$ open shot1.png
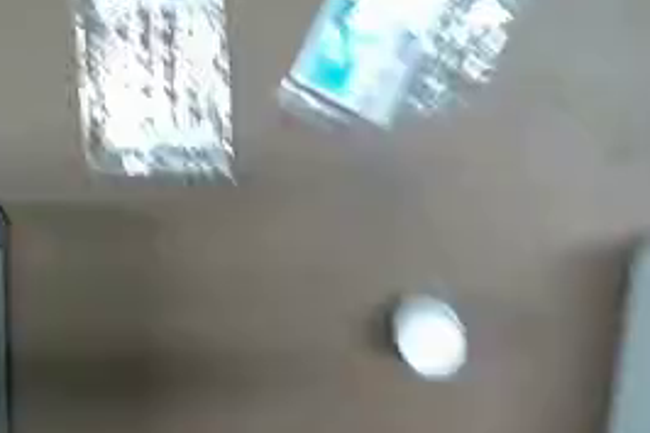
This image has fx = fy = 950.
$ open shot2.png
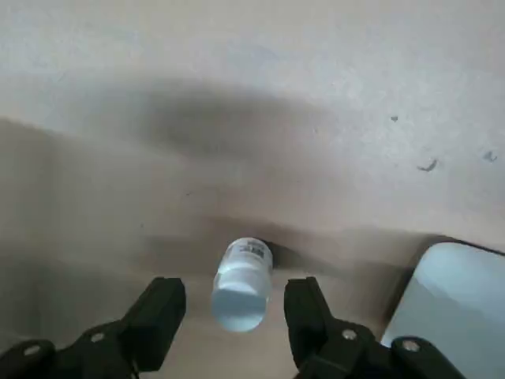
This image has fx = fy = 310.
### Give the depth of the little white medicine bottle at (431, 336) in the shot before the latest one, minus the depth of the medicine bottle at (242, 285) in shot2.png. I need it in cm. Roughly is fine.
30

